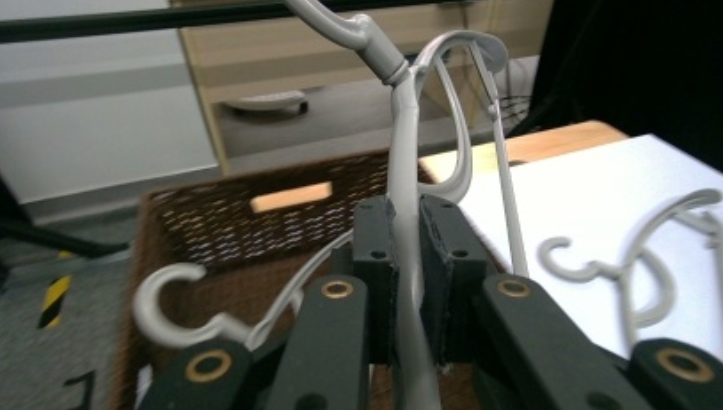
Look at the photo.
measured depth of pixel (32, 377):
95.5 cm
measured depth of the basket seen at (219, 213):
38.1 cm
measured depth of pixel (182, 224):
37.3 cm
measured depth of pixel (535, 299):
6.7 cm
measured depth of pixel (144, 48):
117.4 cm
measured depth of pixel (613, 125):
144.8 cm
